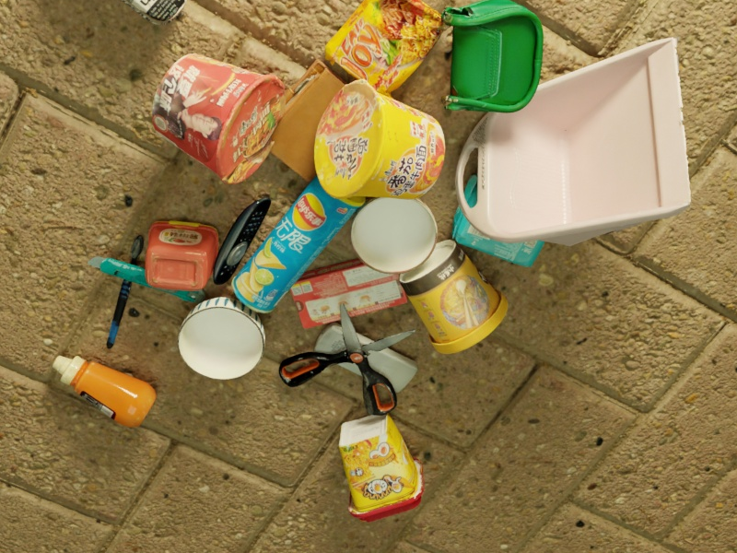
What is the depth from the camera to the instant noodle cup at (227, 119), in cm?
99.4
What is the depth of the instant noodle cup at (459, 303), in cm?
113.9
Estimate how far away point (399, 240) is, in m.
1.086
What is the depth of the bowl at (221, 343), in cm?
116.6
